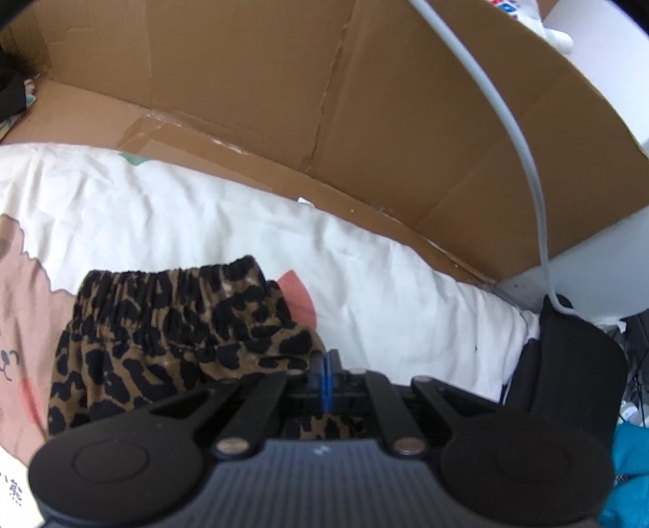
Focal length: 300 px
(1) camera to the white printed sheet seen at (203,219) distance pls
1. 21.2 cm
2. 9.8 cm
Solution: 1.
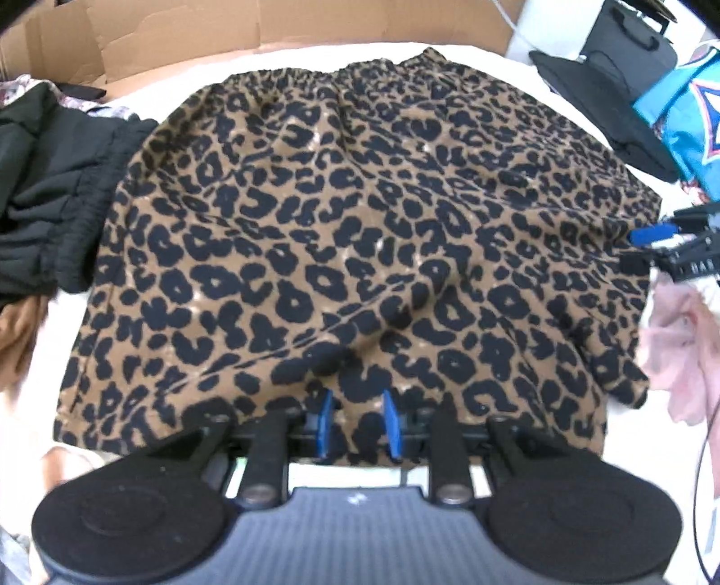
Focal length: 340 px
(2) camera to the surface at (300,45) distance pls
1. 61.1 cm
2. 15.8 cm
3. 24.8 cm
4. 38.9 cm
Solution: 4.
